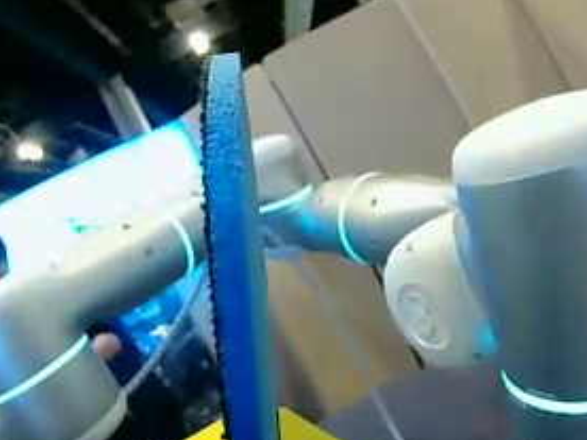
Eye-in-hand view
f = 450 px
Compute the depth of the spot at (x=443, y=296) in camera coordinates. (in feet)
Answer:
about 0.7 ft
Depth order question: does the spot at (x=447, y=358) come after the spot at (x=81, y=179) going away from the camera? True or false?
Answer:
false
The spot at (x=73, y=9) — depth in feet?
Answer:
about 12.4 ft
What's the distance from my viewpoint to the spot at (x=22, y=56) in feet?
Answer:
about 12.8 ft
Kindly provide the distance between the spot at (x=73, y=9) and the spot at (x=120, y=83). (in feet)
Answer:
about 4.4 ft
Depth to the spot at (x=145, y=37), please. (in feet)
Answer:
about 16.3 ft
